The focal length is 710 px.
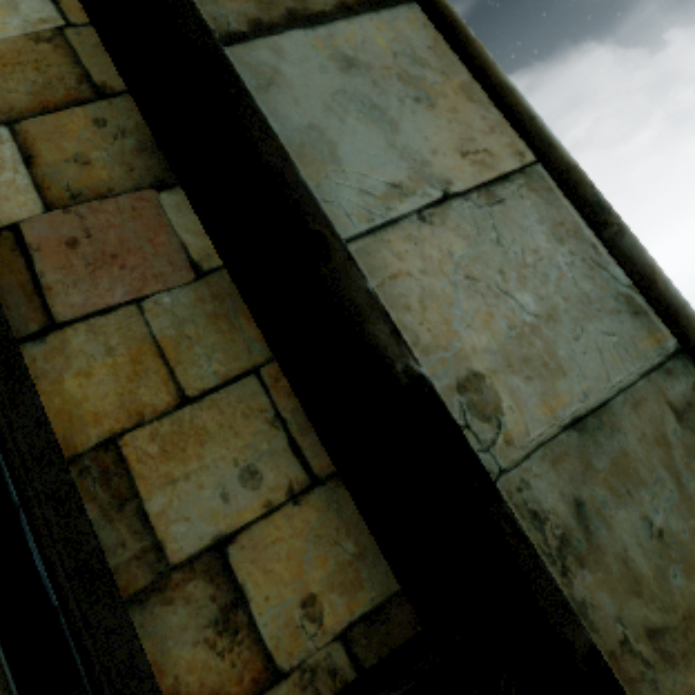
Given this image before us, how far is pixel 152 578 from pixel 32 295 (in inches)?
29.0

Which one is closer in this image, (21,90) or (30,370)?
(30,370)

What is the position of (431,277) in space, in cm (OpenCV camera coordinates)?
(17, -16, 159)

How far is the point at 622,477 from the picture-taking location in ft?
5.26

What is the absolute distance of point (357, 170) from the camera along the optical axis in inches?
63.4

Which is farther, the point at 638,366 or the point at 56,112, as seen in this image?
the point at 56,112

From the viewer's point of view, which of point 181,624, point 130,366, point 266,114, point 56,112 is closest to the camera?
point 266,114

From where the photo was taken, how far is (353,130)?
5.40 ft

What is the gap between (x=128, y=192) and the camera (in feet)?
6.37

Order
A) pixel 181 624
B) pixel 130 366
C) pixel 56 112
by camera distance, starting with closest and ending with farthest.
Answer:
1. pixel 181 624
2. pixel 130 366
3. pixel 56 112

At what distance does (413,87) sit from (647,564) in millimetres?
1121

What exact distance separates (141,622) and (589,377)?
3.60 ft

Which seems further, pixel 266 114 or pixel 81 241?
pixel 81 241

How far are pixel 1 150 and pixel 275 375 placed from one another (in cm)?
100

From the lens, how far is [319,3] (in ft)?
5.74

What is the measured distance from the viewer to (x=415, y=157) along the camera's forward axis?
5.54 ft

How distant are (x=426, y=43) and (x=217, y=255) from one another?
814 mm

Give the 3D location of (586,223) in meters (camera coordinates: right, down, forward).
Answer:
(0.57, -0.31, 1.82)

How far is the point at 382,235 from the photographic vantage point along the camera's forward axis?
1.57 meters

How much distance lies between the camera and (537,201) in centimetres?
179

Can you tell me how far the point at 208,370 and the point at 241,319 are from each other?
0.58 feet

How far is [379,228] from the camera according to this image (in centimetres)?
158

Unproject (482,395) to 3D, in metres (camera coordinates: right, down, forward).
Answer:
(0.26, 0.08, 1.54)
